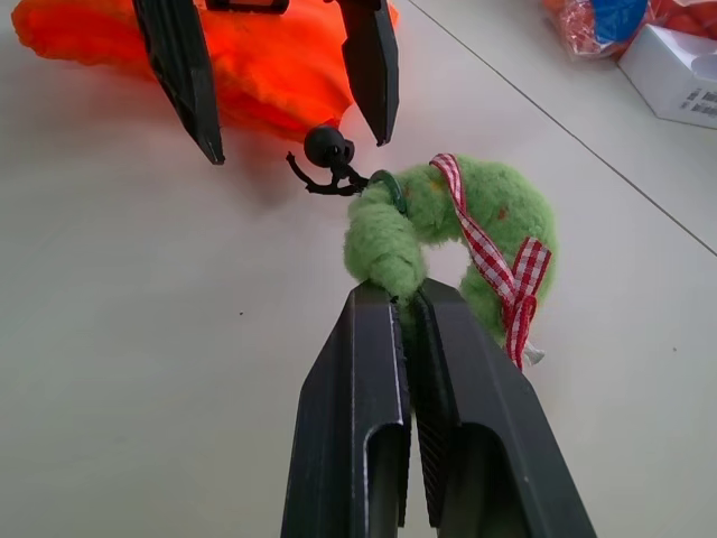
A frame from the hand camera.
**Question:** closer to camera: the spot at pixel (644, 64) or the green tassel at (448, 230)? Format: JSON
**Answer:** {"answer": "green tassel at (448, 230)"}

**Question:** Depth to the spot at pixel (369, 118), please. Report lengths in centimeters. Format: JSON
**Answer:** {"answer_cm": 18.7}

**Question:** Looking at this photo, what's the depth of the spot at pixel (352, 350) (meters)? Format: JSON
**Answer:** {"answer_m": 0.068}

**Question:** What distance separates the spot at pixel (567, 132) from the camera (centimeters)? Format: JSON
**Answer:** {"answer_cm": 27.6}

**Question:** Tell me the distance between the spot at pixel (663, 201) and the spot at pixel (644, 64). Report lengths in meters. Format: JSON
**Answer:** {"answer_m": 0.141}

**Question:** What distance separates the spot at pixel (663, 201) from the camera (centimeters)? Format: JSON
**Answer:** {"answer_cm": 25.1}

